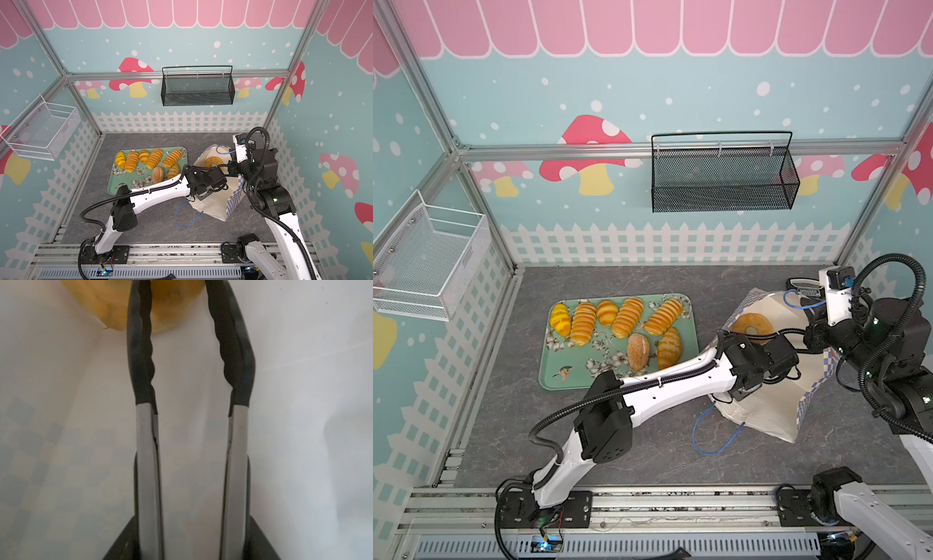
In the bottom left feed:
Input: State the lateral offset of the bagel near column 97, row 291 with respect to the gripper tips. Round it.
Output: left: 6 cm
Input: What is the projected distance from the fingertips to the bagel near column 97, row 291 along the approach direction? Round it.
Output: 10 cm
